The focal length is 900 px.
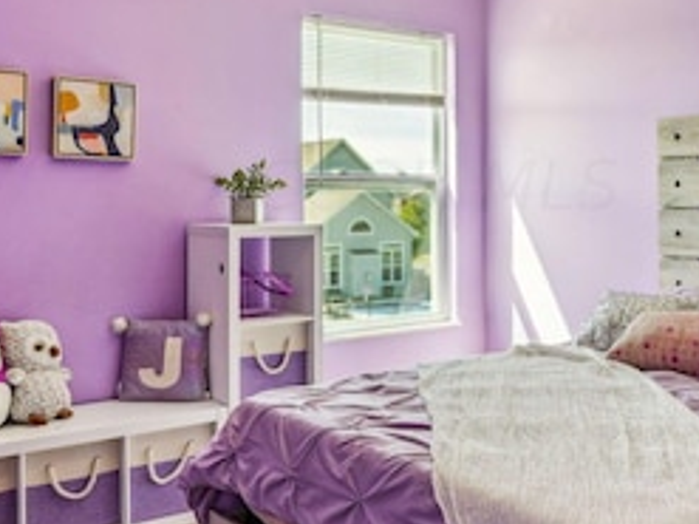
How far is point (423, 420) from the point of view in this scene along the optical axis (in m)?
2.28

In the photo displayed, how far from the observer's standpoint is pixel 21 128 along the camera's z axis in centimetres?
358

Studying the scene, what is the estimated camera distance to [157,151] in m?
3.91

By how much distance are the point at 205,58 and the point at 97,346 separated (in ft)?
4.27

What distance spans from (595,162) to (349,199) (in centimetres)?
122

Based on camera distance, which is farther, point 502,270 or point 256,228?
point 502,270

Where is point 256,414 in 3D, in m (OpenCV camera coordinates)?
(-0.24, 0.40, 2.52)

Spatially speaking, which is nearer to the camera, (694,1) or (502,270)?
(694,1)

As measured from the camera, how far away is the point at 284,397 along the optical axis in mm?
2588

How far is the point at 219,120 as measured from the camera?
4053 millimetres

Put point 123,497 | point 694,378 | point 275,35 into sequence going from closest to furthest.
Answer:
point 694,378, point 123,497, point 275,35

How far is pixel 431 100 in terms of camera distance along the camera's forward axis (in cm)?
476

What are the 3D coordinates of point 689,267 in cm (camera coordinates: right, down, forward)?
(141, 2, 364)

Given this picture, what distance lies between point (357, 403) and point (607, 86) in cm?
236

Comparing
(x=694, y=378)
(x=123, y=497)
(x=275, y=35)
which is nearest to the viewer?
(x=694, y=378)

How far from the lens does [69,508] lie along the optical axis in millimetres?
3408

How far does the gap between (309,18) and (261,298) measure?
1.36 metres

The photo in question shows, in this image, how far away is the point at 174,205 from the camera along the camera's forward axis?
13.0ft

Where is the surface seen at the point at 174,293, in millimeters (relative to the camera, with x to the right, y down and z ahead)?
(-739, 121, 4004)

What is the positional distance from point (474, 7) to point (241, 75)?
146cm

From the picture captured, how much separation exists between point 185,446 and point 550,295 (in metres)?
1.93

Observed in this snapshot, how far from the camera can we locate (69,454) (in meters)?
3.41

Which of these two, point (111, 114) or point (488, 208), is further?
point (488, 208)
